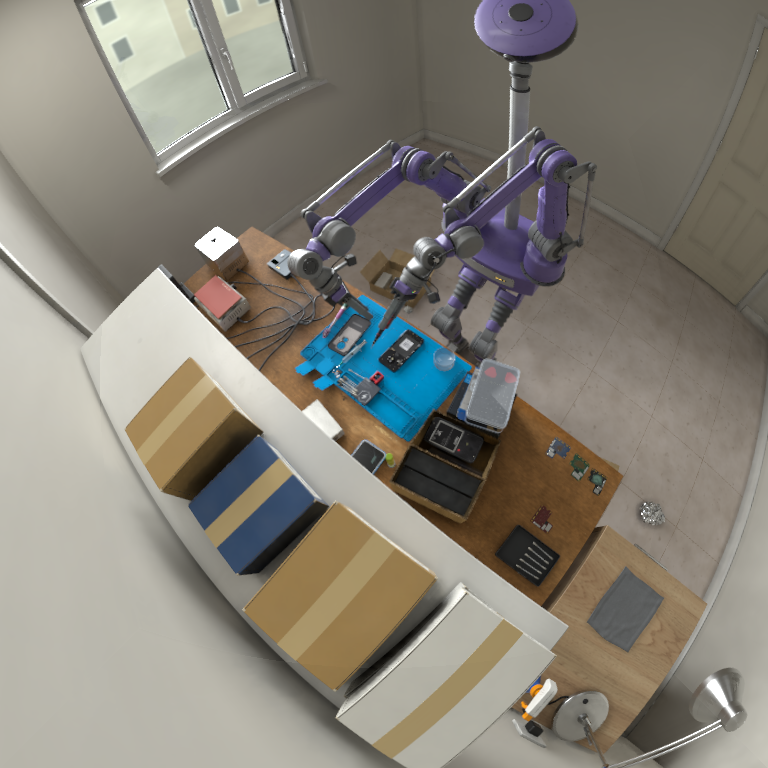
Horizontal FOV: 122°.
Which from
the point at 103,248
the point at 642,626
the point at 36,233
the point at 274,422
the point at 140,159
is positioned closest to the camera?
the point at 274,422

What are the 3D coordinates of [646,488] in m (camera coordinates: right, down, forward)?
(1.365, 0.544, 1.481)

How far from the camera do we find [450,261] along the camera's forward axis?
7.259 feet

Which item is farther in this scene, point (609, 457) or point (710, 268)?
point (710, 268)

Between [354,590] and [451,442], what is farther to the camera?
[451,442]

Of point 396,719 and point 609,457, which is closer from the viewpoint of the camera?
point 396,719

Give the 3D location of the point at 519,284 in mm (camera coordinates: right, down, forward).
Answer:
(488, -358, 1207)

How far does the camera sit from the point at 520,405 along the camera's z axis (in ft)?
3.220

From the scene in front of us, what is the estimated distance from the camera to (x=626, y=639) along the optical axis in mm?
649

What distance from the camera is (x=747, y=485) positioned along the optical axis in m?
1.340

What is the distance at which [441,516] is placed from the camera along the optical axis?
2.874 feet

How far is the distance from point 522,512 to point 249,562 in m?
0.747

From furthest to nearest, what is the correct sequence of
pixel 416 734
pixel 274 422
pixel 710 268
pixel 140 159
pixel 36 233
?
pixel 710 268, pixel 140 159, pixel 36 233, pixel 274 422, pixel 416 734

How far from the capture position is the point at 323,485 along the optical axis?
0.404 m

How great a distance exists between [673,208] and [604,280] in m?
0.896

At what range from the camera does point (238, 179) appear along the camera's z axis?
1964mm

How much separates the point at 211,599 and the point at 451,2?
344.3 cm

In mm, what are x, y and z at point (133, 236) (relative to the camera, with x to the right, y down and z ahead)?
(-1461, -860, 1633)

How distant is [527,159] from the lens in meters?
2.477

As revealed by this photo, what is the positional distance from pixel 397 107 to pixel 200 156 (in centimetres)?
181.4

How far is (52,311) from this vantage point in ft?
1.738

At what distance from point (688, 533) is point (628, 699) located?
48.15 inches

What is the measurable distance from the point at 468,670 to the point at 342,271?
2.274 meters
